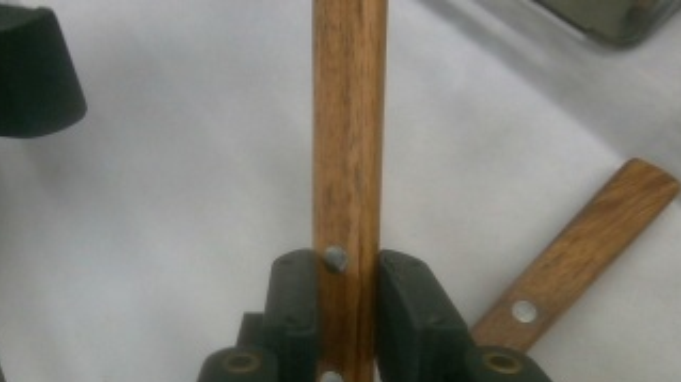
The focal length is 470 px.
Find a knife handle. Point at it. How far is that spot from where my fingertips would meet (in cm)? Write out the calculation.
Where the fingertips would meet: at (341, 283), depth ≈ 11.2 cm
Knife handle: at (639, 191), depth ≈ 12.9 cm
Ahead = object depth − fingertip depth = 12.9 − 11.2 = 1.7 cm
Right of the fingertips ≈ 8.5 cm
Down from the fingertips ≈ -2.5 cm
Straight-line distance = √(ahead² + right² + down²) = √(1.7² + 8.5² + (-2.5)²) = 9.0 cm
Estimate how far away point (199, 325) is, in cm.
15.8
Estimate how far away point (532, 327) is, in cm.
11.9
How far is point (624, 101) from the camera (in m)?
0.150
